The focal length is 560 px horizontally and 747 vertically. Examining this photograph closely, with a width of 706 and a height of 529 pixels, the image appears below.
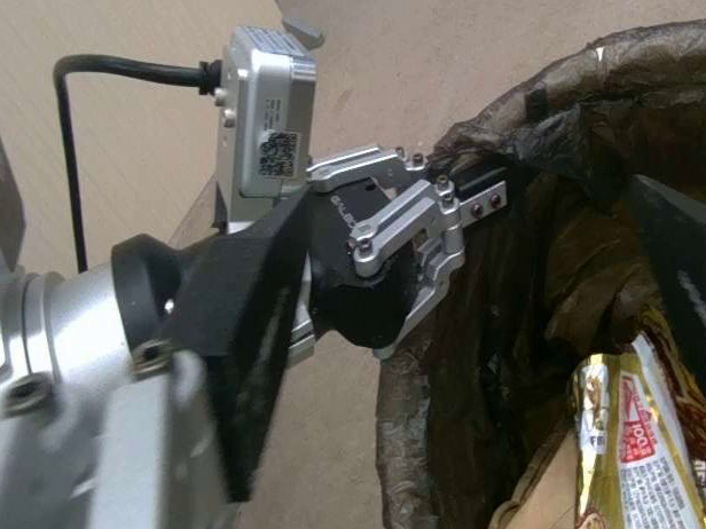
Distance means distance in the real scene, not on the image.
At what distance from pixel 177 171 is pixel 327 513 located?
3.356 feet

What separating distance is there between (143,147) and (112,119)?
91 millimetres

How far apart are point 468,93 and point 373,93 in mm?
339

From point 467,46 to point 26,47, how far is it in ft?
3.364

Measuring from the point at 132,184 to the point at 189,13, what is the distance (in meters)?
0.419

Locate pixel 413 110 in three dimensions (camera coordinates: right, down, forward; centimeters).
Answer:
(14.7, -27.7, 131.1)

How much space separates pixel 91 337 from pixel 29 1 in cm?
141.1

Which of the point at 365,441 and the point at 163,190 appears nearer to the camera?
the point at 365,441

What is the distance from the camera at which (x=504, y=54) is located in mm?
1213

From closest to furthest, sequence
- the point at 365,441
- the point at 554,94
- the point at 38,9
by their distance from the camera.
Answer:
1. the point at 554,94
2. the point at 365,441
3. the point at 38,9

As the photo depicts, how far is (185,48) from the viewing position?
163.5 centimetres

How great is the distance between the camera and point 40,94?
1375mm

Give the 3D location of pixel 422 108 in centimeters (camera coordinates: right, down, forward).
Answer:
(16.7, -27.9, 129.6)

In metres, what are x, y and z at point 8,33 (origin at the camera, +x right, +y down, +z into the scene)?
(-0.766, -0.393, 1.333)

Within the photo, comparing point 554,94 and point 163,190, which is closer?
point 554,94

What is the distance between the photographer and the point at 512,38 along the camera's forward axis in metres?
1.231

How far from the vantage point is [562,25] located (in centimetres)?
114.5

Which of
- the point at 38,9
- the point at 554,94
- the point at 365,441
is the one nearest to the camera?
the point at 554,94

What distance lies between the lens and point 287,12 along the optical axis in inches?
93.71

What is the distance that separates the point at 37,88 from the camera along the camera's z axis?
1.374m

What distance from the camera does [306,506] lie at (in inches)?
33.29

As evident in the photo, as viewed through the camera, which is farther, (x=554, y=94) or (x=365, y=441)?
(x=365, y=441)

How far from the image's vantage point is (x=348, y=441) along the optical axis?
865 mm
